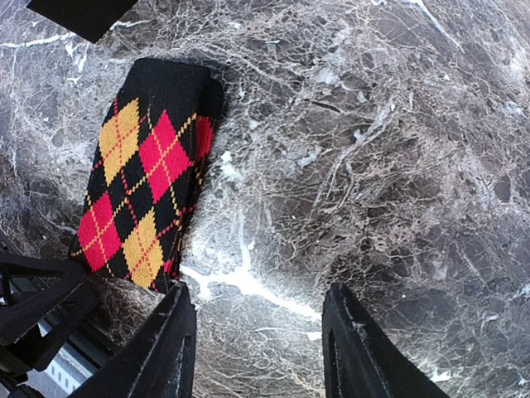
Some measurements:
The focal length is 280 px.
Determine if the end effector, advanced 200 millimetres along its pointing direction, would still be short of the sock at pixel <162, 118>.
no
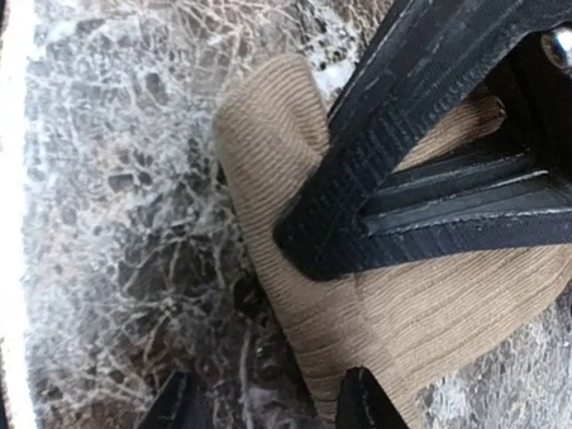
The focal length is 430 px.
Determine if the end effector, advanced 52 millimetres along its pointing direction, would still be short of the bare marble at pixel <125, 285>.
no
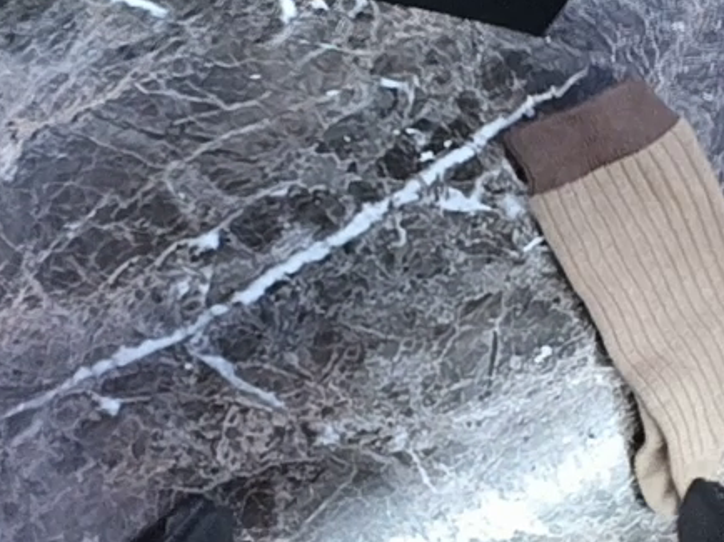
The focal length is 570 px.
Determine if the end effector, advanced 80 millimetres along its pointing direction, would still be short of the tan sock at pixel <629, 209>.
yes
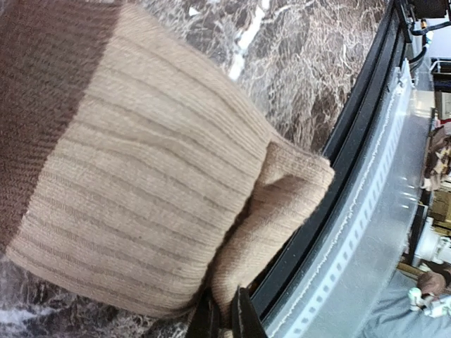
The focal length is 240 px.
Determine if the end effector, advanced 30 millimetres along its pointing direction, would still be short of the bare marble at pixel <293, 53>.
yes
